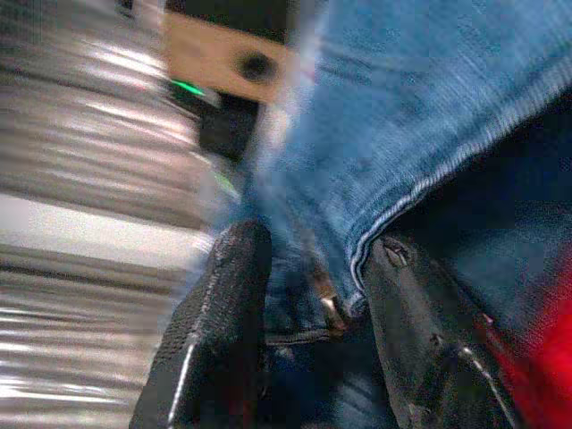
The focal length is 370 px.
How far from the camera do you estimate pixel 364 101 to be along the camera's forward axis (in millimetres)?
122

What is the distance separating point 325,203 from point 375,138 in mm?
28

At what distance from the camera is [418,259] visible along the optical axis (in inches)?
2.99

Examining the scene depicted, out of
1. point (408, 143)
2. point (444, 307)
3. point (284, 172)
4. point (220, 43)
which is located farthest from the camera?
point (220, 43)

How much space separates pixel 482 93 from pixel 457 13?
0.097 feet

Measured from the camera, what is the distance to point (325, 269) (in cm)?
11.4

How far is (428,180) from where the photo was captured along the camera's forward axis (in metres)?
0.084

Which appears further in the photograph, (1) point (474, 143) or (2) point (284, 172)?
(2) point (284, 172)

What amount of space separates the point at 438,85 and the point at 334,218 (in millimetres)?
48

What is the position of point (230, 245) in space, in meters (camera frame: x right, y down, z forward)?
(-0.012, 0.006, 0.077)

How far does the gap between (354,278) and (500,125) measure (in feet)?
0.166

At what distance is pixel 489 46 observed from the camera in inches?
3.28

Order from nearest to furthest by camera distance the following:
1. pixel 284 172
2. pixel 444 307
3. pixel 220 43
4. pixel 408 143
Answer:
pixel 444 307 → pixel 408 143 → pixel 284 172 → pixel 220 43

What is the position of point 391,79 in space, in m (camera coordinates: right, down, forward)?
(0.032, -0.042, 0.112)

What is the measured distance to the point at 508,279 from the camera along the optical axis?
0.290ft

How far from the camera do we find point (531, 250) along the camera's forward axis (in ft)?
0.289

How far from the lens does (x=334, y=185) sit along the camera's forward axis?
125 mm

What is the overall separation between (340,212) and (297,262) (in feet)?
0.079

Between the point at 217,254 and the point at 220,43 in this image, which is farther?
the point at 220,43

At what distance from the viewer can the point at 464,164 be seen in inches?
3.24

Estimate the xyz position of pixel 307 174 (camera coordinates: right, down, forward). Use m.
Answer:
(0.008, -0.016, 0.143)

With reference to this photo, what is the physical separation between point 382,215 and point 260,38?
885 mm

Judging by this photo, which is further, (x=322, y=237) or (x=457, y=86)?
(x=322, y=237)
